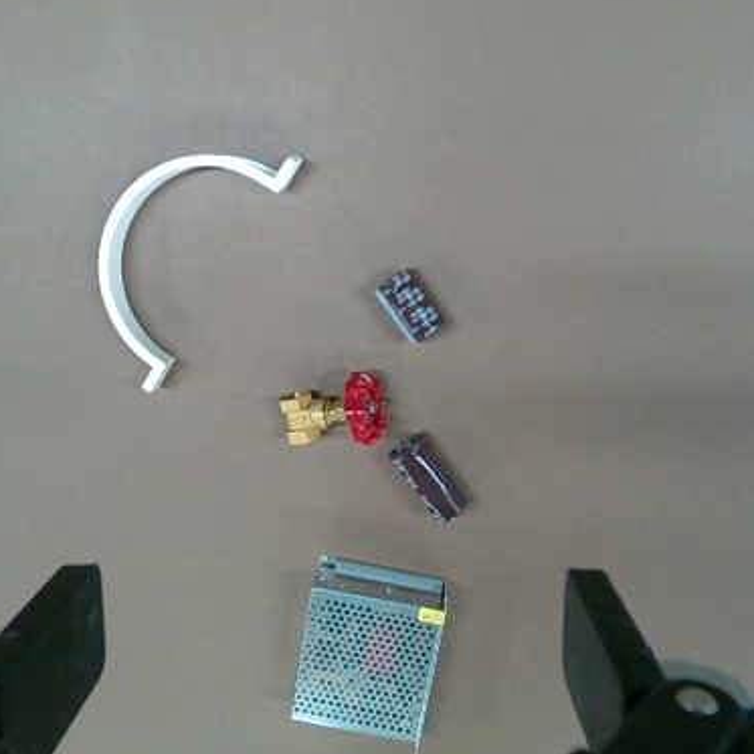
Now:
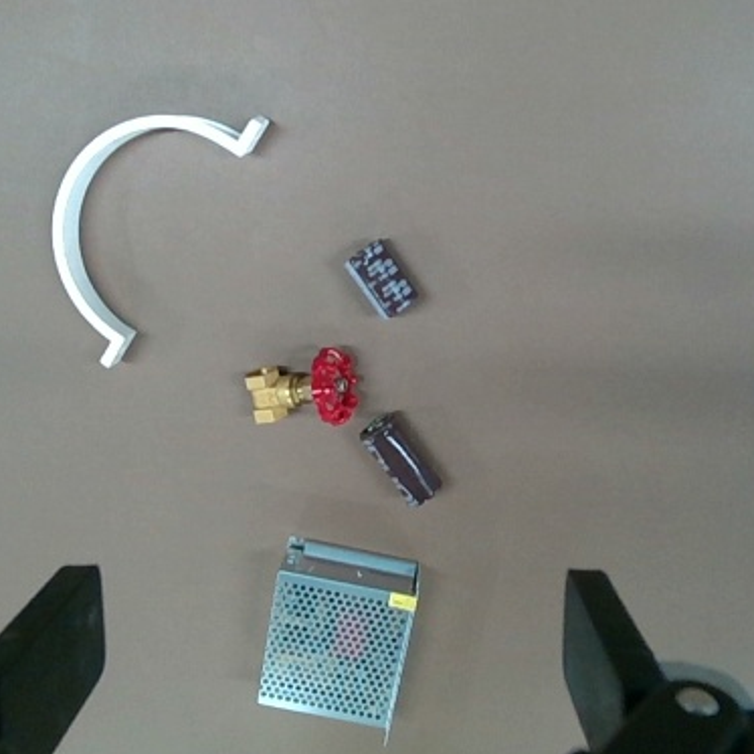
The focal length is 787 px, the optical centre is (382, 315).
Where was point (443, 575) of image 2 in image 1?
[470, 590]
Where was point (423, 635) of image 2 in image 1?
[451, 650]
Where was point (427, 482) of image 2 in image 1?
[454, 500]
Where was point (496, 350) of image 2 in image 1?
[518, 373]
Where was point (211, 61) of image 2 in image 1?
[248, 105]
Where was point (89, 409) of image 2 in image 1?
[130, 433]
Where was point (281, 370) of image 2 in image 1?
[314, 394]
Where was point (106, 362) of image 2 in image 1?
[146, 388]
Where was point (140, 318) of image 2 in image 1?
[179, 346]
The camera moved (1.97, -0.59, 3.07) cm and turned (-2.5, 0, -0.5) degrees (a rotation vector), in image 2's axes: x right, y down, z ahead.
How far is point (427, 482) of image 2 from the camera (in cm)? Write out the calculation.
Match in image 1: (454, 500)
Lens distortion: small
Without the rotation = (454, 500) rotated by (2.5, 0, 0.5) degrees = (452, 465)
Parallax in x = 452 − 427 = 25 px
Pixels from centre = 452 − 382 = 70 px
Depth = (focal length × move right − pixels from centre × move ahead) ÷ parallax = (787 × 1.97 − 70 × 3.07) ÷ 25 = (1550.39 − 214.9) ÷ 25 = 1335.49 ÷ 25 = 53.4 cm
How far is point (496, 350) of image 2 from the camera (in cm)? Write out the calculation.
Match in image 1: (518, 373)
Lens distortion: small
Without the rotation = (518, 373) rotated by (2.5, 0, 0.5) degrees = (517, 340)
Parallax in x = 517 − 496 = 21 px
Pixels from centre = 517 − 382 = 135 px
Depth = (focal length × move right − pixels from centre × move ahead) ÷ parallax = (787 × 1.97 − 135 × 3.07) ÷ 21 = (1550.39 − 414.45) ÷ 21 = 1135.94 ÷ 21 = 54.1 cm
